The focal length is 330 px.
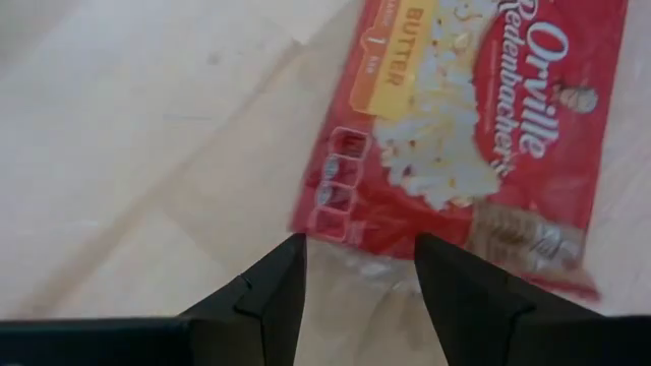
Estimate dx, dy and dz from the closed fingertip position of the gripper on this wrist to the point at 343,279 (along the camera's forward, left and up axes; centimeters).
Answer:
(2.1, 0.4, -1.8)

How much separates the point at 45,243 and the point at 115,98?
6.6cm

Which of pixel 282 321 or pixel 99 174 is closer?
pixel 282 321

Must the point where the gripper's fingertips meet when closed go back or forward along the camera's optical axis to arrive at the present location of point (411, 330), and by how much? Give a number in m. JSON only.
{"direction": "forward", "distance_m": 0.018}

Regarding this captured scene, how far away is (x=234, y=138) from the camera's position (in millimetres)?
139

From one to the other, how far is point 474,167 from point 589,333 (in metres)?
0.09

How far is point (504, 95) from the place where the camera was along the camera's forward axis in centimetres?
12.4

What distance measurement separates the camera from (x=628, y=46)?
5.78 inches

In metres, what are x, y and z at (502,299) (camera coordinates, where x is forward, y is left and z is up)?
(0.062, -0.033, -0.022)

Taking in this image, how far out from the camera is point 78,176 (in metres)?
0.14

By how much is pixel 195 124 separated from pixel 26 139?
0.07 metres

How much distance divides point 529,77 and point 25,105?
208 millimetres

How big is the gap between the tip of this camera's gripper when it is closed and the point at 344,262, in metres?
0.03

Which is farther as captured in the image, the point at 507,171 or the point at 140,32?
the point at 140,32

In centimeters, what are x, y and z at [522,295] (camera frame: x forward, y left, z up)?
(6.4, -3.8, -2.1)

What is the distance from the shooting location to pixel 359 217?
4.75 inches

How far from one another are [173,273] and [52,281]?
0.05 meters

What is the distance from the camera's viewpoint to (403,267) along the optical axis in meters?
0.13

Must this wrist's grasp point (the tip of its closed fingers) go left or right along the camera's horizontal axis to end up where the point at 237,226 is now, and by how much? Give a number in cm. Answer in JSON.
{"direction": "left", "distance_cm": 4.7}

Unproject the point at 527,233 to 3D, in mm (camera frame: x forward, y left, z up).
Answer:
(119, -73, -17)

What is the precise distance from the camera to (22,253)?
130 mm

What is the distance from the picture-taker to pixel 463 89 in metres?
0.12

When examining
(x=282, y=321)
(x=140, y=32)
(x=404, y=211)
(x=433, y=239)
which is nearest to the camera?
(x=282, y=321)

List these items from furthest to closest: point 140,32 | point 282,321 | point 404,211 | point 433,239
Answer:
point 140,32 > point 404,211 > point 433,239 > point 282,321

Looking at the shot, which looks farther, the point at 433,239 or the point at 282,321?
the point at 433,239

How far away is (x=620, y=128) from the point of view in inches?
5.57
